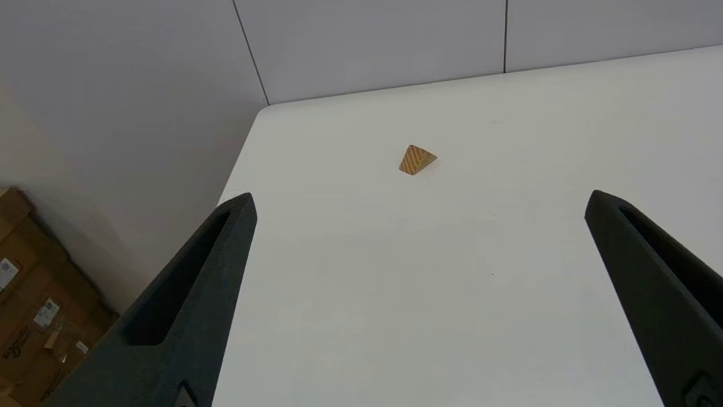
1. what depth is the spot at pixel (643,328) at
0.089 m.
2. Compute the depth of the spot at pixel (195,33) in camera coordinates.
0.714 m.
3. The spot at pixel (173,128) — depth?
0.828 m.
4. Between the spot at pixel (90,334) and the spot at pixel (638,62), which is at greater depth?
The spot at pixel (90,334).
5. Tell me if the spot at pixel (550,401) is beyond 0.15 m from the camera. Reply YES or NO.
YES.
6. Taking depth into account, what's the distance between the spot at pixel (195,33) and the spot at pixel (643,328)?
0.759 m.
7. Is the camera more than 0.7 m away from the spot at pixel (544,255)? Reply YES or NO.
NO.
